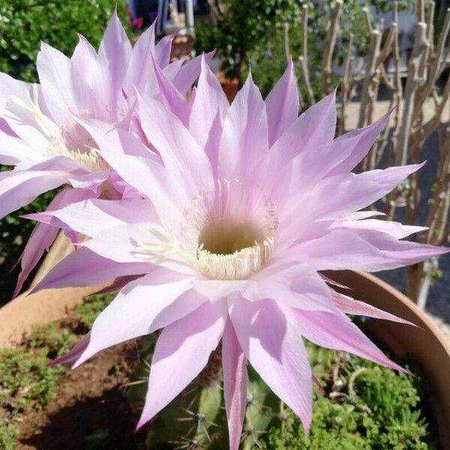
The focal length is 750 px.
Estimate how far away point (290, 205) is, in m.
0.242
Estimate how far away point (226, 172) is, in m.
0.249
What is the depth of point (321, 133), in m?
0.236
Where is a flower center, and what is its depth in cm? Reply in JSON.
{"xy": [219, 233], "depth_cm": 27.5}
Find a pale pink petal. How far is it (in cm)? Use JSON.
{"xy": [340, 199], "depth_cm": 22.9}
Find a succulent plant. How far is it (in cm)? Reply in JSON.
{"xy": [205, 409], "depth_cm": 30.0}
